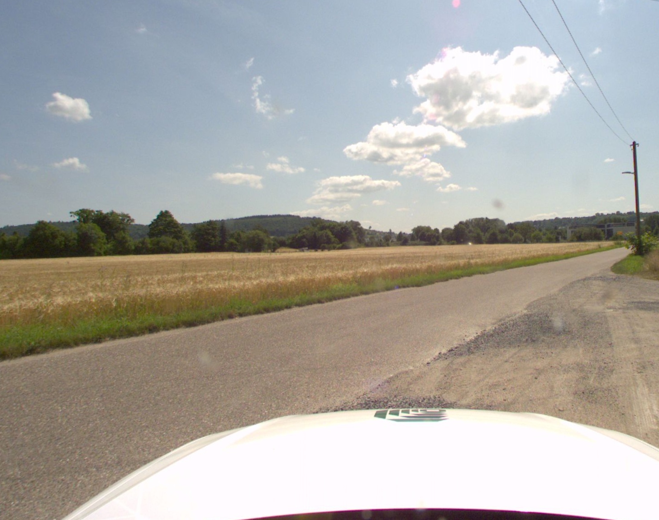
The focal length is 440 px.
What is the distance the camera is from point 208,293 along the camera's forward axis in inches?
425

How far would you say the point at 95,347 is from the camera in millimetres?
7192

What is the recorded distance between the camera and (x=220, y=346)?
6696mm

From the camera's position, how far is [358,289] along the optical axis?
12664 mm

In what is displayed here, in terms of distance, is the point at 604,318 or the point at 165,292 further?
the point at 165,292

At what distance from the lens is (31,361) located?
21.5 ft

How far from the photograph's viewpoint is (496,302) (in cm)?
992

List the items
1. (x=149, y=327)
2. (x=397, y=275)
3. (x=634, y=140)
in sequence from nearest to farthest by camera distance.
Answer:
(x=149, y=327)
(x=397, y=275)
(x=634, y=140)

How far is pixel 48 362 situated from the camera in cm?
640

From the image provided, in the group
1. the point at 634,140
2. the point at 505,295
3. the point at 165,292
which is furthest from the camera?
the point at 634,140

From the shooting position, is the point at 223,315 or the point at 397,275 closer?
the point at 223,315

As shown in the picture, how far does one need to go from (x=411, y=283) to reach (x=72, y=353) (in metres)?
9.80

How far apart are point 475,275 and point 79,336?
1495 centimetres

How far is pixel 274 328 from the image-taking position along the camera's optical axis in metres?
8.01

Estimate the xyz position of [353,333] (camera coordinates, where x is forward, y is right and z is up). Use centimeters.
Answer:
(717, 44, -118)

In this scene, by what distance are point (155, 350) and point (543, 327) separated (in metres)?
5.98

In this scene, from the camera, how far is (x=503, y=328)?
23.1 ft

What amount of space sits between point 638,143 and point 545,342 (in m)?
30.5

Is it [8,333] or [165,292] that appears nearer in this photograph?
[8,333]

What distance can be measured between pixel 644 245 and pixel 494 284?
71.5 ft

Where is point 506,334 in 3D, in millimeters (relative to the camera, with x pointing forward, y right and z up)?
(6640, 2828, -1182)

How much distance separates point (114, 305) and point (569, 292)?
424 inches

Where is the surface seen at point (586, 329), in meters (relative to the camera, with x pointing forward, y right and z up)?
(6.35, 4.04, -1.10)
